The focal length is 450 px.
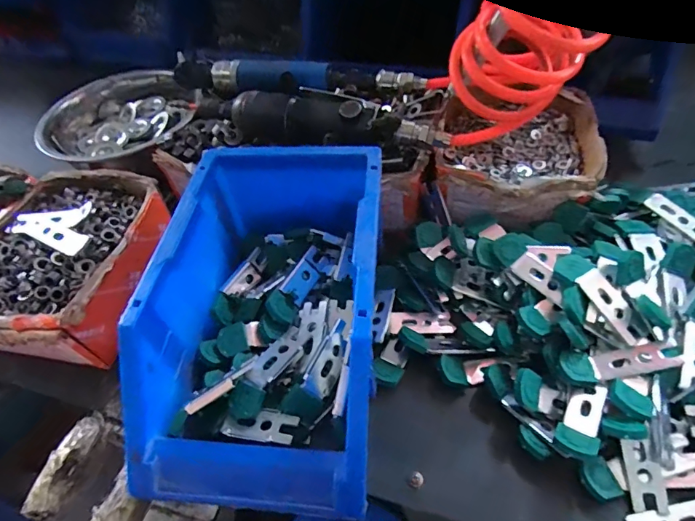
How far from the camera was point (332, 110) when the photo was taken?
1.283ft

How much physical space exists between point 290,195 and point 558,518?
31.1 cm

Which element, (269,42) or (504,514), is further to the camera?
(269,42)

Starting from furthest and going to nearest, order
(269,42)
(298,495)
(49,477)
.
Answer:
(269,42) > (49,477) > (298,495)

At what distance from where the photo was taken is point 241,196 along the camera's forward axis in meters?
0.400

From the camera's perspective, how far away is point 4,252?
0.380 meters

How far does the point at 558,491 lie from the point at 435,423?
0.087 meters

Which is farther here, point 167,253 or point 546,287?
point 546,287

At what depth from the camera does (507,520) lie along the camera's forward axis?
0.937ft

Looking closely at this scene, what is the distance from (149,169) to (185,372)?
0.950 feet

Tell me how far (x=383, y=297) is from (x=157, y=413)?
7.55 inches

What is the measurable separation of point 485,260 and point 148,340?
254mm

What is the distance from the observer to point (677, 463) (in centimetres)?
28.9

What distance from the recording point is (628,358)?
30.7 centimetres

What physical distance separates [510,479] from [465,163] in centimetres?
28.2

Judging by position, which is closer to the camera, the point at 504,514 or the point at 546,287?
the point at 504,514

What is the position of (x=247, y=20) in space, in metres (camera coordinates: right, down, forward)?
(-0.146, -0.351, 0.653)

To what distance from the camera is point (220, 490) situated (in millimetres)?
275

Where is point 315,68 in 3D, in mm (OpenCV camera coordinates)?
(-32, -193, 449)

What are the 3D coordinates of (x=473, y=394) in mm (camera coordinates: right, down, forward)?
(95, 100, 336)

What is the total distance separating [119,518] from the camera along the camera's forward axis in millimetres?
280

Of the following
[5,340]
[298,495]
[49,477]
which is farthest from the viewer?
[5,340]

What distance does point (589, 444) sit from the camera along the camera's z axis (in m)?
0.275
